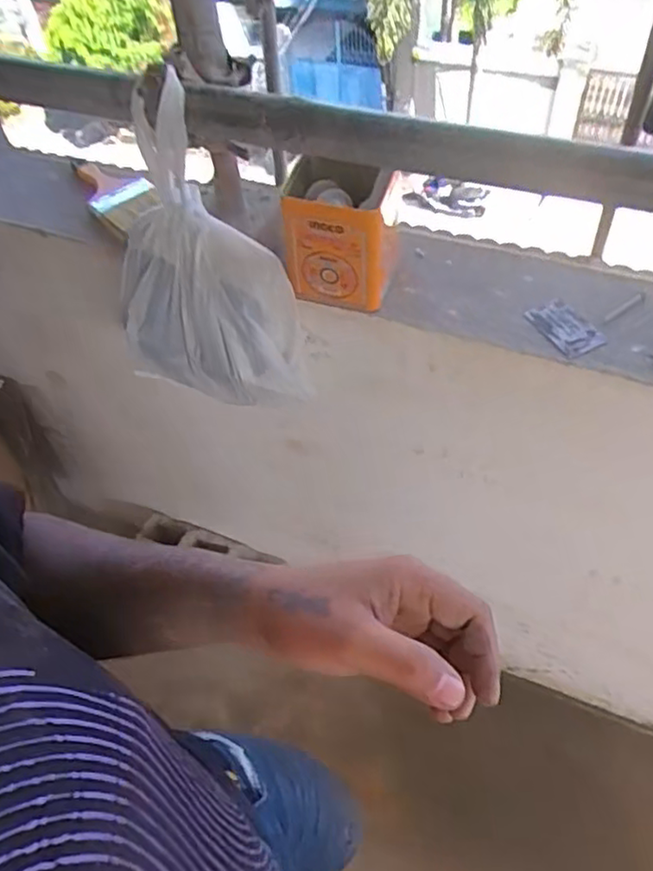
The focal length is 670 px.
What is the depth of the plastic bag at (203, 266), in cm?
79.4
